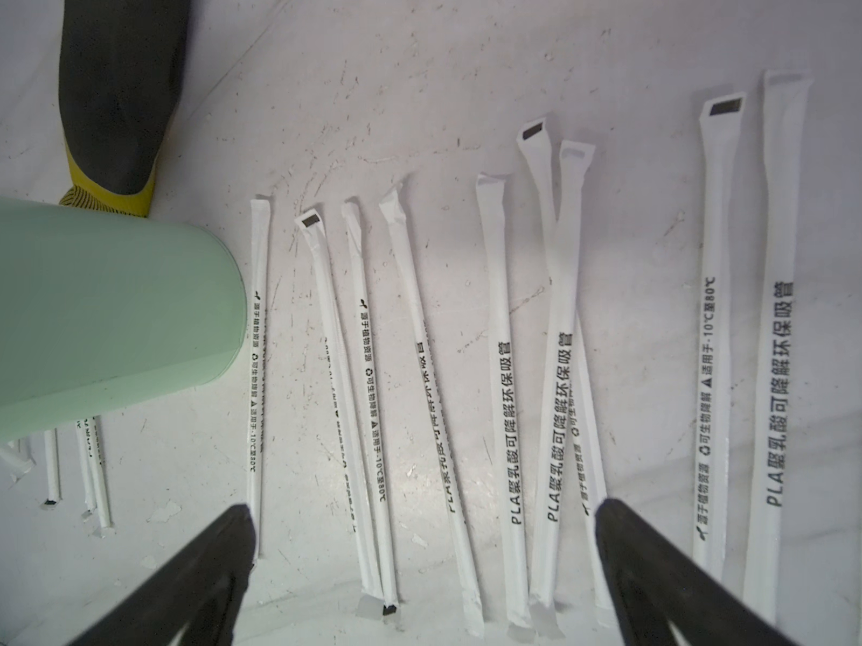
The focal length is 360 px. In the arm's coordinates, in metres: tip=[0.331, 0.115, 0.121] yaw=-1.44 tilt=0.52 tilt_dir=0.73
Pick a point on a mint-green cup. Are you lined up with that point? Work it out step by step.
Mint-green cup: pixel (77, 313)
Spot straight below the gripper: (483, 408)
Error right in the picture ≈ -0.157 m
Error up in the picture ≈ 0.048 m
Picture right, in the arm's axes = (cos(yaw), sin(yaw)) = (cos(-1.44), sin(-1.44)) = (0.130, -0.991)
Picture up, in the arm's axes = (-sin(yaw), cos(yaw)) = (0.991, 0.130)
Move = error right * picture right + error up * picture up = -0.157 * (0.130, -0.991) + 0.048 * (0.991, 0.130) = (0.027, 0.162) m
Goal = tip + move = (0.331, 0.115) + (0.027, 0.162) = (0.358, 0.277) m
Length of the move = sqrt(0.027^2 + 0.162^2) = 0.164 m
Lined up (within 0.02 m)? 0.164 >= 0.02, so no
